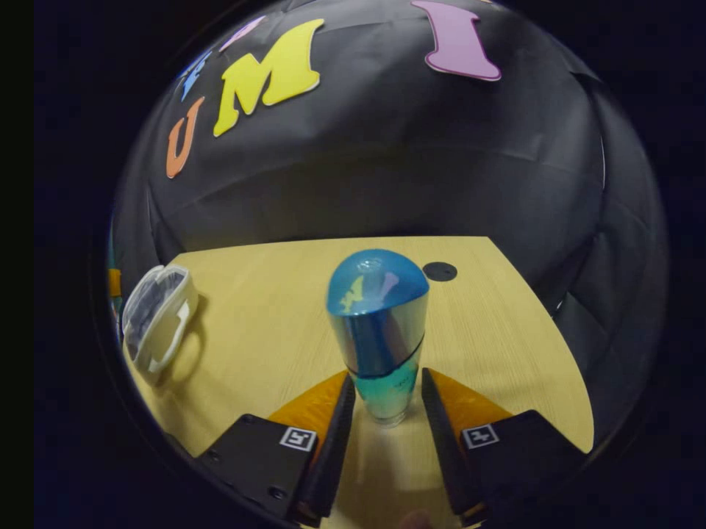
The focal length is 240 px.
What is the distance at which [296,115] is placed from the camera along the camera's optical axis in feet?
1.54

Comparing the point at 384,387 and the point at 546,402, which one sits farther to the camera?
the point at 546,402

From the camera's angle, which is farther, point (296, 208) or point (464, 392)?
point (296, 208)

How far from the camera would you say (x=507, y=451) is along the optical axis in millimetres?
42

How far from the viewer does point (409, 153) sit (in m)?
0.48

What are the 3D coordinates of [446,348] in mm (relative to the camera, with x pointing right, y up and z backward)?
(103, -106, -241)

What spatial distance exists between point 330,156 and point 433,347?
50.2cm

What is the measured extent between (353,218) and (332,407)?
549mm

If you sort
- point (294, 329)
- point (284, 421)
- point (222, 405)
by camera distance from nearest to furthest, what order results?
1. point (284, 421)
2. point (222, 405)
3. point (294, 329)

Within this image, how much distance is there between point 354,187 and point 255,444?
22.66 inches

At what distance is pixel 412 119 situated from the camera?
1.424 ft

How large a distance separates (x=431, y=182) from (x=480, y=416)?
1.788ft

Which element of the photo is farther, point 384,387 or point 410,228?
point 410,228

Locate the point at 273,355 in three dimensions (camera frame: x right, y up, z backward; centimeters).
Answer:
(-10.2, -12.4, -27.0)

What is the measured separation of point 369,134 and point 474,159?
246 millimetres

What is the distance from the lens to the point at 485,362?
0.689 ft

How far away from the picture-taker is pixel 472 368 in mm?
207

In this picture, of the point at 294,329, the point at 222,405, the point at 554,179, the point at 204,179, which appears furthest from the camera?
the point at 204,179

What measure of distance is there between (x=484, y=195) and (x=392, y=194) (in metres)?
0.22

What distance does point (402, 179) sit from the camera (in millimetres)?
525

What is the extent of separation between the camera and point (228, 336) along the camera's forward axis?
1.013 feet

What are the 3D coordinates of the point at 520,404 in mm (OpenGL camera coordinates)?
(157, -150, -151)

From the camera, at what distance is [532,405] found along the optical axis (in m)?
0.14
